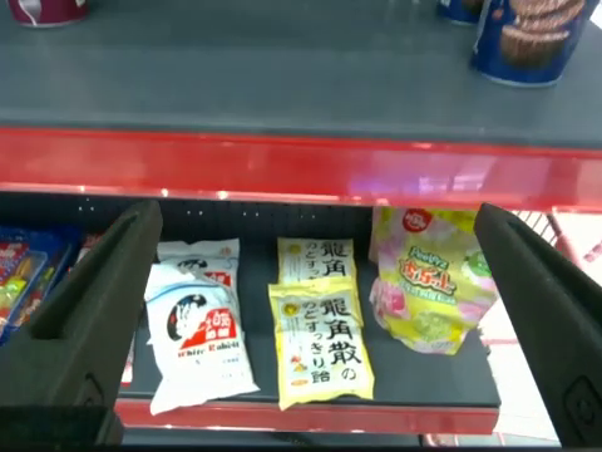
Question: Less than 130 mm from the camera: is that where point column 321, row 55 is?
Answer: no

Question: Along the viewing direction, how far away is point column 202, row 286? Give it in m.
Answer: 0.556 m

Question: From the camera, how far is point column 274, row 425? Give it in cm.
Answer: 52.7 cm

